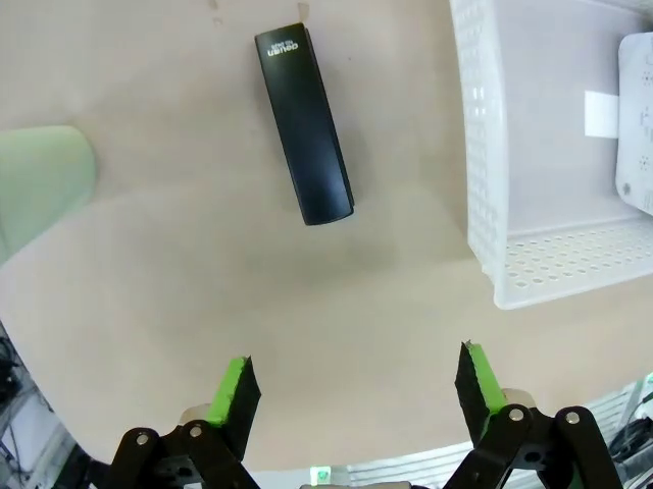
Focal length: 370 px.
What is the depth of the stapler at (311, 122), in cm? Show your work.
Actual size ≈ 2.9 cm
Endpoints: (279, 132), (332, 117)
Size in the image = √((332 − 279)² + (132 − 117)²) = 55 px
Depth = focal length × actual size / size in the image = 370 × 2.9 / 55 = 19.5 cm
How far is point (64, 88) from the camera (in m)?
0.199
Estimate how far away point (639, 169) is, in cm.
20.8
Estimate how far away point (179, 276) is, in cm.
26.5
